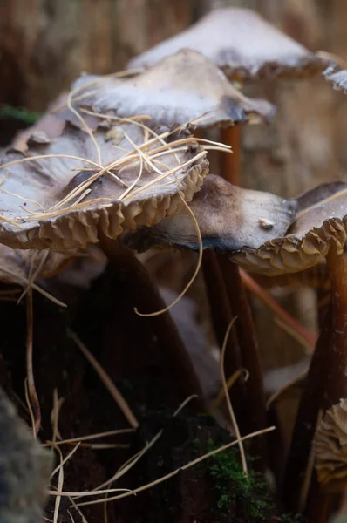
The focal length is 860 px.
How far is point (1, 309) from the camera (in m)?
0.230
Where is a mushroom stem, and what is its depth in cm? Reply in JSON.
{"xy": [245, 344], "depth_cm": 22.9}
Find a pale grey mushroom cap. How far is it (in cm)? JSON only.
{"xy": [174, 95], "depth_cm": 22.1}
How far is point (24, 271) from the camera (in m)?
0.222
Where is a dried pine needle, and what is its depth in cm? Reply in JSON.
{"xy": [181, 468], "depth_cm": 20.6}
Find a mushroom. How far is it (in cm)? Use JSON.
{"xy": [227, 234], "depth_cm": 20.1}
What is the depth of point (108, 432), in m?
0.223
